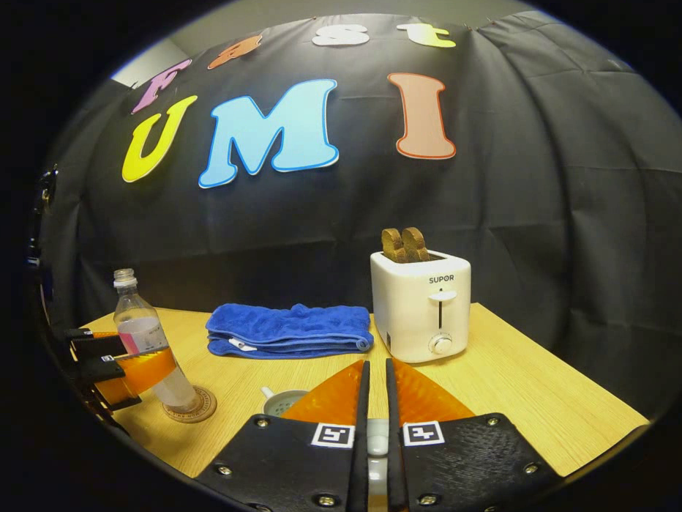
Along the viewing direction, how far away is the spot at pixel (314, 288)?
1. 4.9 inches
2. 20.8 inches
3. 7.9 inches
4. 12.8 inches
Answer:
2.
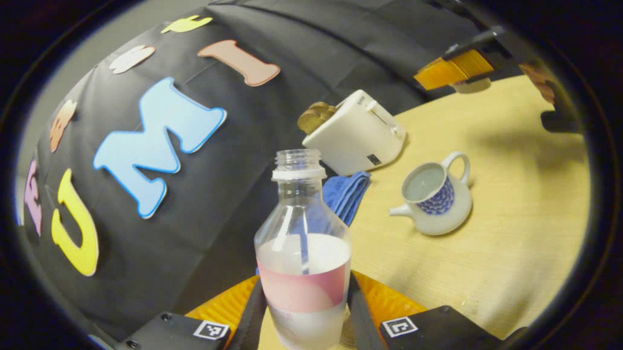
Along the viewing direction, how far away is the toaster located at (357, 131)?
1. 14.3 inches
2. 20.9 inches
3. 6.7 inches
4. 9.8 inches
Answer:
1.
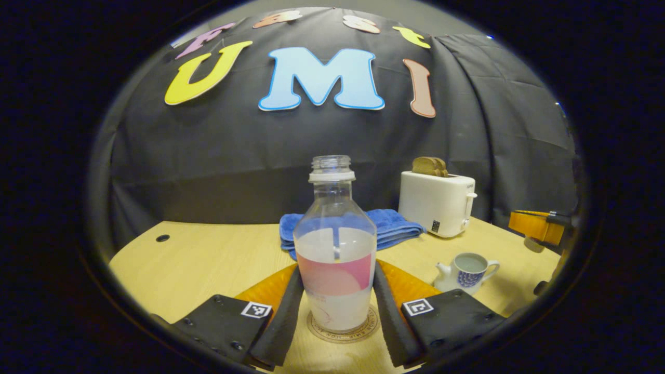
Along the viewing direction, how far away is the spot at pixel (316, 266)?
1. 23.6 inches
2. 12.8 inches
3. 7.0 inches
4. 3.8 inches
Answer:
4.
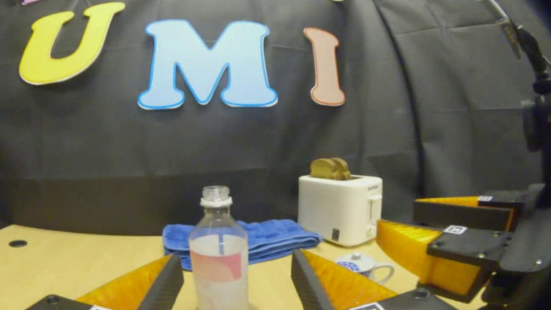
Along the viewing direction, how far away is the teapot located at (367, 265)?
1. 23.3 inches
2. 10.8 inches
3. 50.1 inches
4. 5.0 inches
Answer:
2.
